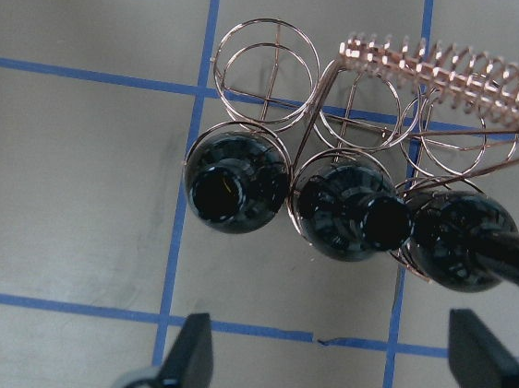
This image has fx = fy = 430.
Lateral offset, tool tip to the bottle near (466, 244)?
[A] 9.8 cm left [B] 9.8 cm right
B
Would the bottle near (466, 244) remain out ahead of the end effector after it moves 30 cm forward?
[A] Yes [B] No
B
